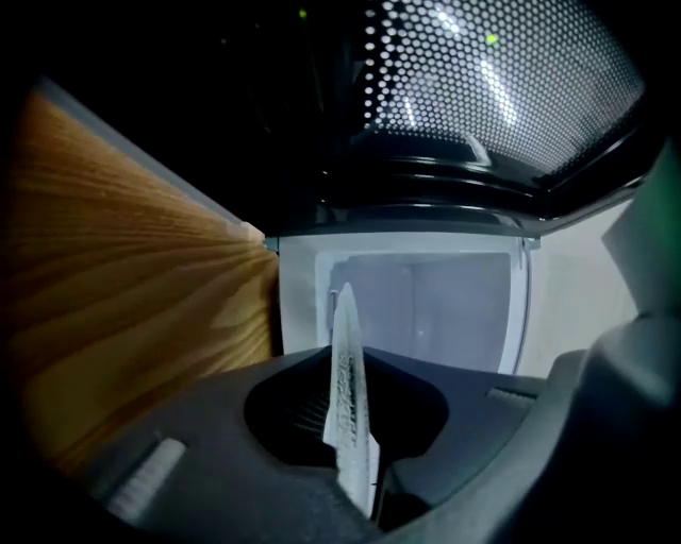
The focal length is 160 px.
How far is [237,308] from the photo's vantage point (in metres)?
0.083

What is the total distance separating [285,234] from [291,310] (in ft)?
0.171

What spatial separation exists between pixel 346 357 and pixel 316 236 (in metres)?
0.082

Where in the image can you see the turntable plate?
[349,404]

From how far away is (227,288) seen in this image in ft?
0.246

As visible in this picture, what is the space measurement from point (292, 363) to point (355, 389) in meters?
0.041

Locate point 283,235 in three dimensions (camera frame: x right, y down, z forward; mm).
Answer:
(-34, -20, 90)

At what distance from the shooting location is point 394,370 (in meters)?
0.069

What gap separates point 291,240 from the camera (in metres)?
0.101

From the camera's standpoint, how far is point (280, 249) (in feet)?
0.334

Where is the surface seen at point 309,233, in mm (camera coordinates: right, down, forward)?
(-18, -21, 90)

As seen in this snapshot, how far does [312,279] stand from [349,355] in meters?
0.056

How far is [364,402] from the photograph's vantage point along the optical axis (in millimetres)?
77

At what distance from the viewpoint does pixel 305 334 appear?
107mm

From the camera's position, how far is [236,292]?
8.3cm
